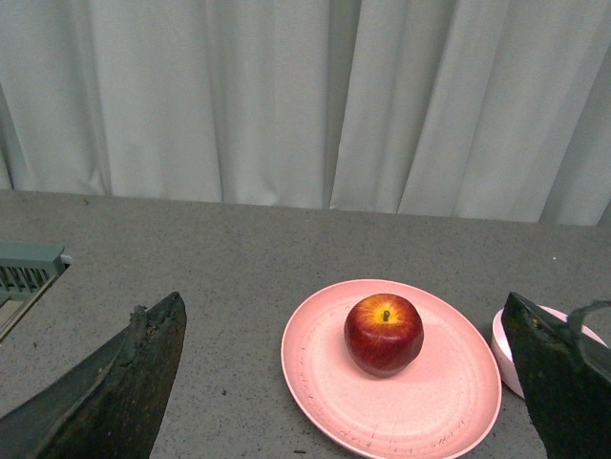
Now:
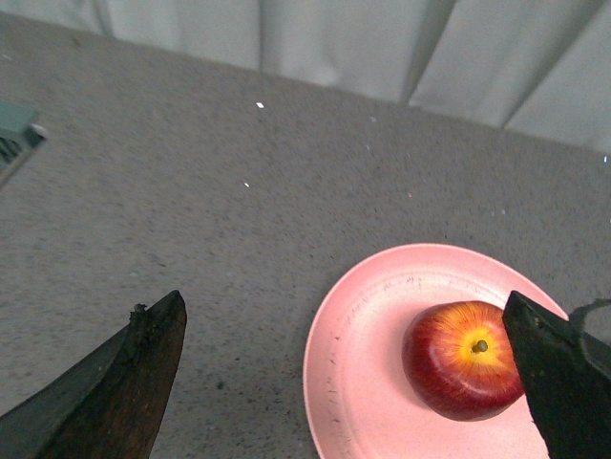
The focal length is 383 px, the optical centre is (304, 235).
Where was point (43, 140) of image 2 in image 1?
[67, 266]
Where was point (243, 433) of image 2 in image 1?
[246, 417]
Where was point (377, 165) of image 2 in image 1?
[314, 247]
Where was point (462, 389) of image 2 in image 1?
[379, 338]
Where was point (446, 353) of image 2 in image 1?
[366, 321]
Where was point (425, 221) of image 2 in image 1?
[352, 274]
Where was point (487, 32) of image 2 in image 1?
[364, 156]
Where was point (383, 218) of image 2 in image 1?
[323, 277]
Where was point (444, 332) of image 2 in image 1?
[362, 310]
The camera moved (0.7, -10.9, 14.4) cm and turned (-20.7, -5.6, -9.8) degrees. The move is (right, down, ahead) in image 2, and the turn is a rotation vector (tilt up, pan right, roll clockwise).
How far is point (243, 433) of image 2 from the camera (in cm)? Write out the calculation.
Same point in image 1: (246, 417)
Lens distortion: small
Corrected for the turn = (246, 417) rotated by (20.7, 5.6, 9.8) degrees = (272, 258)
Shift in y = 258 − 433 = -175 px
Pixels from centre = 258 − 235 = 23 px
Depth = (focal length × move down − pixels from centre × move ahead) ÷ shift = (383 × (-10.9) − 23 × 14.4) ÷ (-175) = (-4174.7 − 331.2) ÷ (-175) = -4505.9 ÷ (-175) = 25.7 cm
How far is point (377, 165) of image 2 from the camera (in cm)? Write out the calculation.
Same point in image 1: (314, 247)
Lens distortion: small
Corrected for the turn = (314, 247) rotated by (20.7, 5.6, 9.8) degrees = (364, 109)
Shift in y = 109 − 165 = -56 px
Pixels from centre = 109 − 235 = -126 px
Depth = (focal length × move down − pixels from centre × move ahead) ÷ shift = (383 × (-10.9) − (-126) × 14.4) ÷ (-56) = (-4174.7 − (-1814.4)) ÷ (-56) = -2360.3 ÷ (-56) = 42.1 cm
